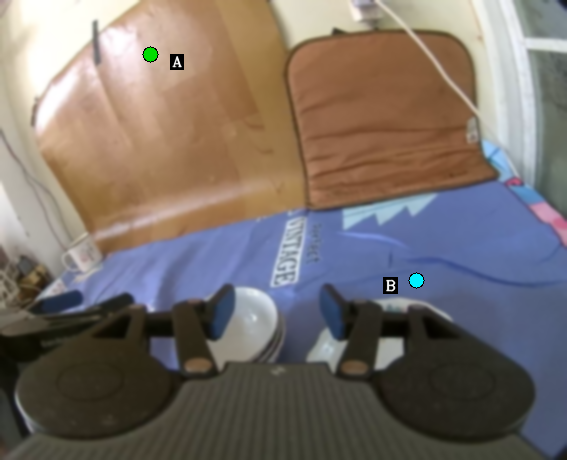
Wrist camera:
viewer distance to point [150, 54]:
41.4 cm
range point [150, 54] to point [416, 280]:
59.8 cm
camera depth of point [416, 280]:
23.2 cm
